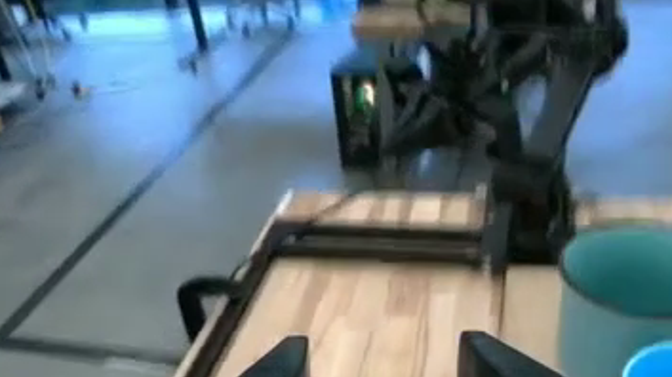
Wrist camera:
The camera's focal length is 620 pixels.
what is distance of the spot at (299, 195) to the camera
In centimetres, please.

The depth is 107 cm.

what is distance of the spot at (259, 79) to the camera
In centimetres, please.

The depth is 435 cm.

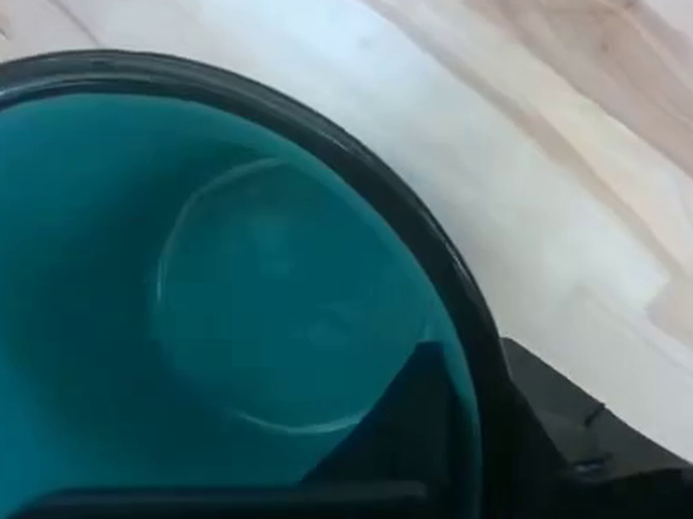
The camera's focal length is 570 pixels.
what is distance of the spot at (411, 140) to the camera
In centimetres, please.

The depth is 17 cm.

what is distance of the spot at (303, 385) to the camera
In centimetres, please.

The depth is 15 cm.

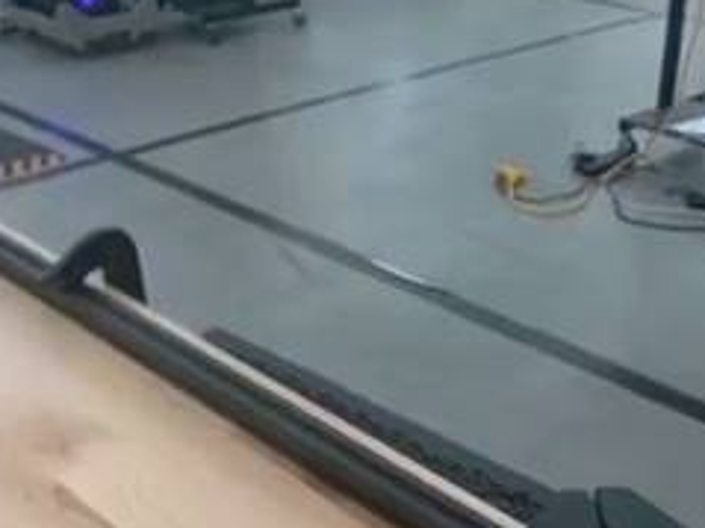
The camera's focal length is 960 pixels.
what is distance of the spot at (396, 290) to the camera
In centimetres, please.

The depth is 253 cm.

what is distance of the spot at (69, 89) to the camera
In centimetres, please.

The depth is 419 cm.

